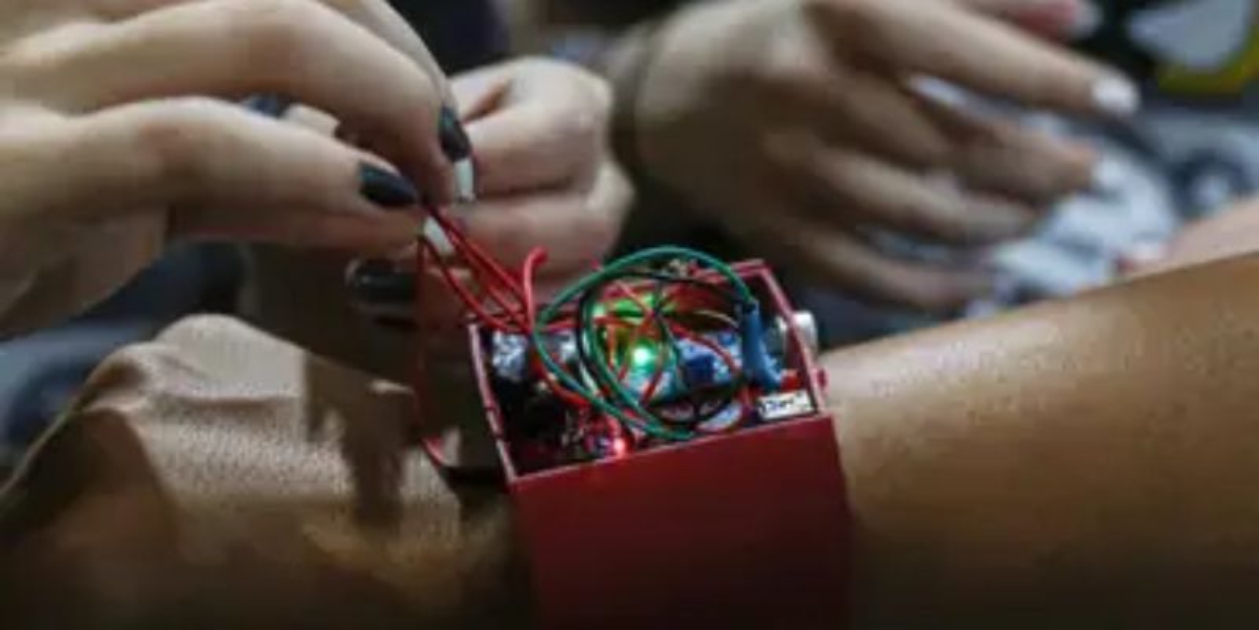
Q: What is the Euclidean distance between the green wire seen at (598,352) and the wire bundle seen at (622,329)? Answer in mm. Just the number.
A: 11
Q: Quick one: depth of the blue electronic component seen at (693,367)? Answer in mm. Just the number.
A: 458
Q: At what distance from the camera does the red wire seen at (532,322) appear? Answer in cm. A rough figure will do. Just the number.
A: 47
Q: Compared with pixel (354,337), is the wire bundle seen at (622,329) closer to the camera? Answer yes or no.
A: yes
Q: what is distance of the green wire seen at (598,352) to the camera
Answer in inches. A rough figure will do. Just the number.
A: 18
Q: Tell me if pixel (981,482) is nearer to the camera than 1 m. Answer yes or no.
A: yes
